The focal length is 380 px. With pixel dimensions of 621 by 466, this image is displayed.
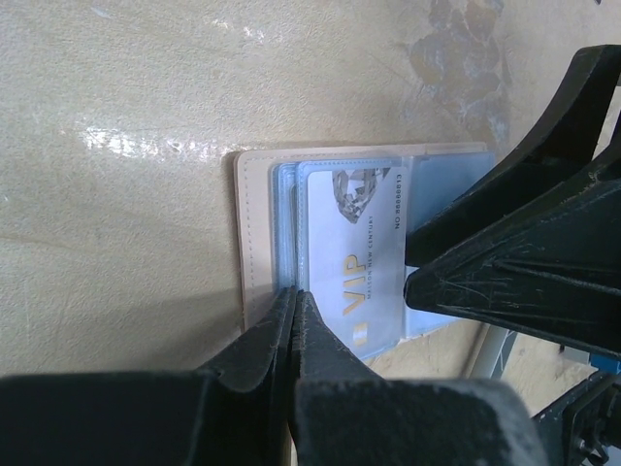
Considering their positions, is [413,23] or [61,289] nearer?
[61,289]

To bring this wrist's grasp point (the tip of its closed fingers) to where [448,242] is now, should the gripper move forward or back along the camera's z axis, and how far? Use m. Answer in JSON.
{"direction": "forward", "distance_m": 0.029}

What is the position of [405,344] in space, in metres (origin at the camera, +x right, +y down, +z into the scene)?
(0.049, 0.060, 0.211)

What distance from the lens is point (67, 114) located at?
0.106m

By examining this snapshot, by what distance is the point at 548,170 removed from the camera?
0.525 ft

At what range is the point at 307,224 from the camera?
14.7 centimetres

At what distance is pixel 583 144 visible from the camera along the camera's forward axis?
156 millimetres

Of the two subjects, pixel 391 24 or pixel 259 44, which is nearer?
pixel 259 44

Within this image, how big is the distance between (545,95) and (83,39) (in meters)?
0.283

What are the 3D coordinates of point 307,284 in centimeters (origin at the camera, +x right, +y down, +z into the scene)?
(-0.4, 1.9, 15.1)

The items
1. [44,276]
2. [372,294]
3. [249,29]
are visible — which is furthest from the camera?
[372,294]

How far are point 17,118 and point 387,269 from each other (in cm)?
14.3

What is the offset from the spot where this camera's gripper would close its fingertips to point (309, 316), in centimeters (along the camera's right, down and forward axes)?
(0.6, -0.1, -3.6)

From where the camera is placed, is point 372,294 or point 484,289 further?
point 372,294

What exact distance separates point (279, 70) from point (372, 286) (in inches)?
3.88

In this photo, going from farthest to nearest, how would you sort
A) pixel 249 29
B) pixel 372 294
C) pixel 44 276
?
pixel 372 294
pixel 249 29
pixel 44 276

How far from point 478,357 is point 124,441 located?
0.254 metres

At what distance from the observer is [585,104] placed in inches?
5.92

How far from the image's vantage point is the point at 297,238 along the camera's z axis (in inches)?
5.74

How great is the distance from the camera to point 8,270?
103 mm

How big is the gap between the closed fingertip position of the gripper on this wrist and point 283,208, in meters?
0.036

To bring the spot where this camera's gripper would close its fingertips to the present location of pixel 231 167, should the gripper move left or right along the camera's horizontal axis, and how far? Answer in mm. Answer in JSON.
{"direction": "left", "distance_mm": 23}

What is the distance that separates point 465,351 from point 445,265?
13.8cm

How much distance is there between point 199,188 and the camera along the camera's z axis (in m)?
0.131

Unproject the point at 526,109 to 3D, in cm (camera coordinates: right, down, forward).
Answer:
(14.2, -8.6, 25.4)

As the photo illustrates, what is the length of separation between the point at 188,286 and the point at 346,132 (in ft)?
0.303

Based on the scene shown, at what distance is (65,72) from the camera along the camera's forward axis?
0.105 m
